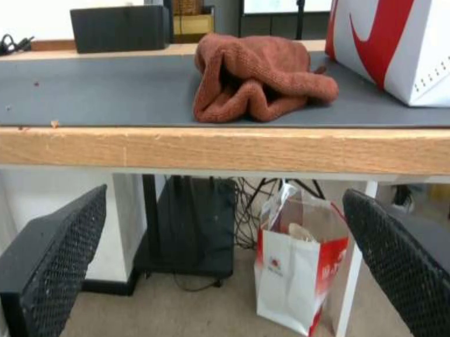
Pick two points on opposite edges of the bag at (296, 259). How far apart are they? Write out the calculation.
Physical size ≈ 27.3 cm
Edge pixels: (258, 244), (334, 275)
Apparent size = √((334 − 258)² + (275 − 244)²) = 82 px
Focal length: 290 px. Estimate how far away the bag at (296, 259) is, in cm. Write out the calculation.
Distance from the camera = focal length × physical size ÷ apparent size = 290 × 27.3 ÷ 82 = 96.5 cm
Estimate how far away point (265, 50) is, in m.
0.232
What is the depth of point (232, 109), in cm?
21.6
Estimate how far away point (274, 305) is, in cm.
106.7
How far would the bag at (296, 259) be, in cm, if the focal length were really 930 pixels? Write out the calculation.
Distance from the camera = focal length × physical size ÷ apparent size = 930 × 27.3 ÷ 82 = 309.6 cm
